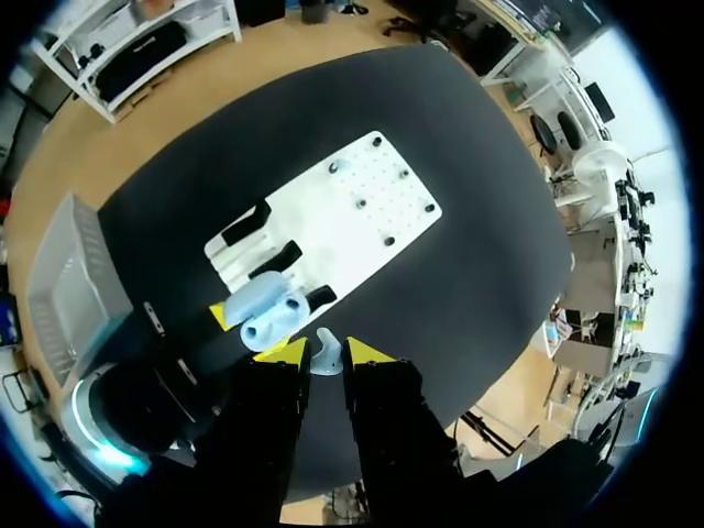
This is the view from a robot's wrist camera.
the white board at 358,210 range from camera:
11.7 in
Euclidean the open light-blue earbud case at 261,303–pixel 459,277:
11.6 in
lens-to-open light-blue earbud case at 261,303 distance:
5.5 in
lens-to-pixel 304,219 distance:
11.3 in
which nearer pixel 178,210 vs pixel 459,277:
Pixel 178,210
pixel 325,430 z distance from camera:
10.8 in
